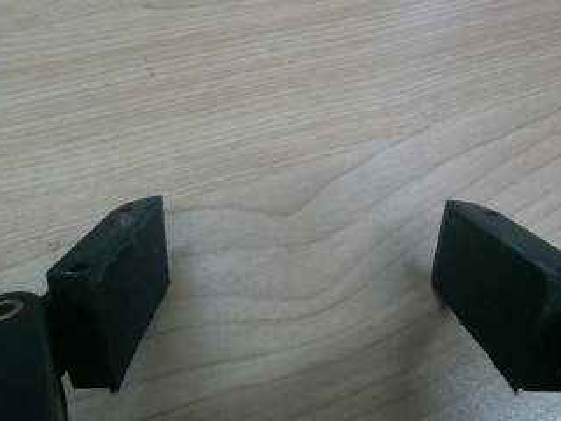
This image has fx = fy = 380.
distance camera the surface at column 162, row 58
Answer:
I'd estimate 142 mm.
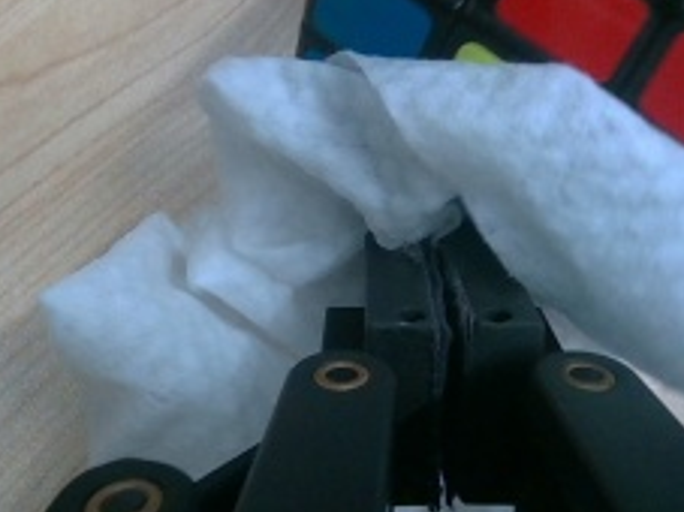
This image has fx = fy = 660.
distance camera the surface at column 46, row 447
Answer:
I'd estimate 101 mm.
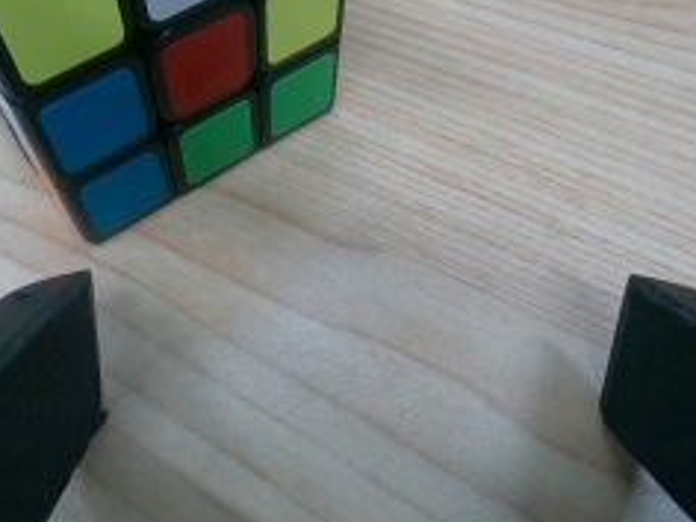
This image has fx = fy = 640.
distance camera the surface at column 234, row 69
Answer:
I'd estimate 103 mm.
